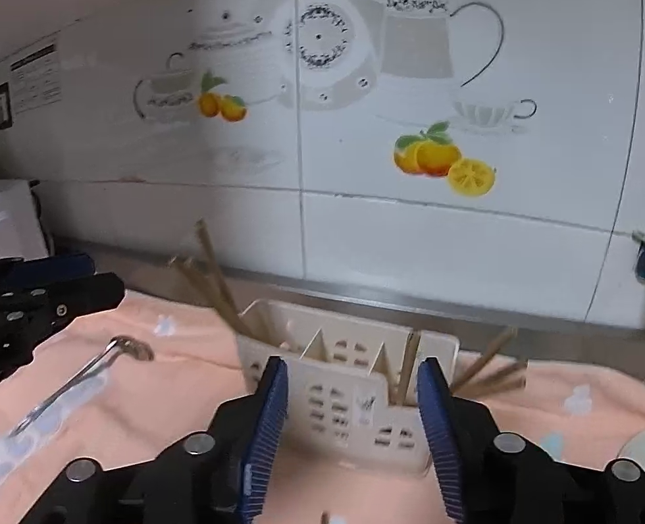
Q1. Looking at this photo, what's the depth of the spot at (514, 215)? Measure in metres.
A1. 0.363 metres.

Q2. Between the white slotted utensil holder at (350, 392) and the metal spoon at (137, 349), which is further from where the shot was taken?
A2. The metal spoon.

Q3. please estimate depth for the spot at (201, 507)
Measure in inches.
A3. 2.5 inches.

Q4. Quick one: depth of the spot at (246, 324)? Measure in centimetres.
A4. 34.2 centimetres.

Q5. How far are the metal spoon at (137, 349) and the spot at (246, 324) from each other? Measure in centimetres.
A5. 26.1 centimetres.

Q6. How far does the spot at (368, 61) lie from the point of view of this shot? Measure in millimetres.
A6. 345 millimetres.

